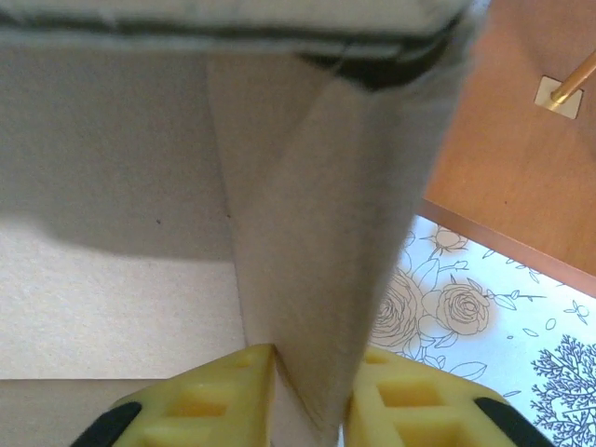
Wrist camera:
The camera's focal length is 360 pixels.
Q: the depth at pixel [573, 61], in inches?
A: Its depth is about 9.0 inches.
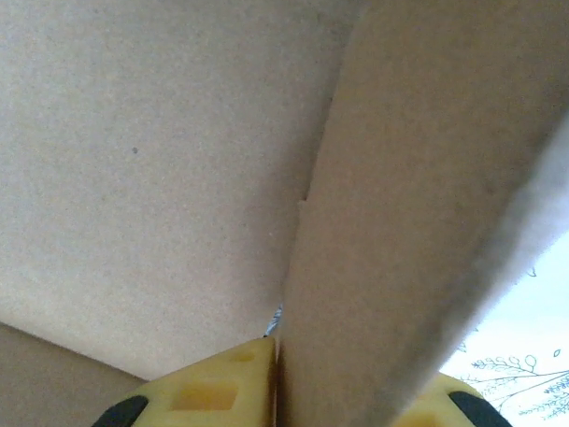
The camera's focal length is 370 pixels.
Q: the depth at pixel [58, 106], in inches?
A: Its depth is about 3.3 inches.
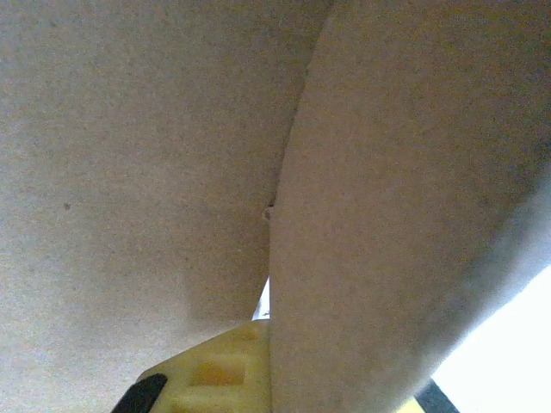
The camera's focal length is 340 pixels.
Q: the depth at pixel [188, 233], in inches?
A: Its depth is about 3.2 inches.
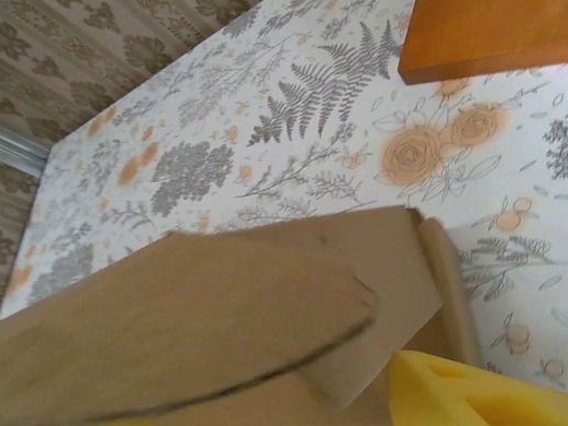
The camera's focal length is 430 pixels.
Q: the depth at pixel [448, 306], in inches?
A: Its depth is about 7.7 inches.
